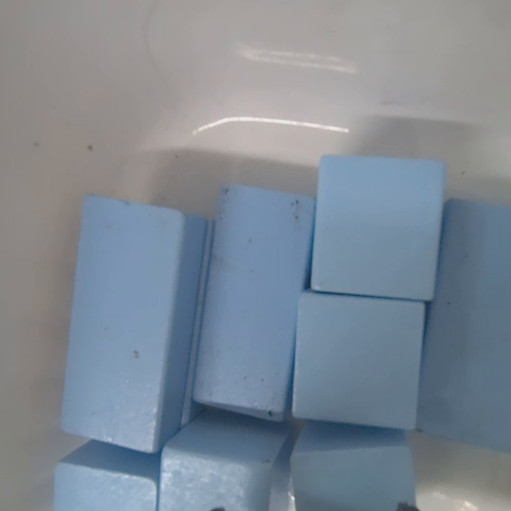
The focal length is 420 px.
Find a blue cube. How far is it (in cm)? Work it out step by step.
Position in the image: (354, 491)
Endpoints: (294, 497), (414, 496)
Size in pixels = √((414 - 294)² + (497 - 496)²) = 120 px
Real size ≈ 3.0 cm
Depth = focal length × real size / size in pixels = 420 × 3.0 / 120 = 10.5 cm
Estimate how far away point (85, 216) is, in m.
0.111
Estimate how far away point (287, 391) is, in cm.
12.2
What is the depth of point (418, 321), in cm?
10.2
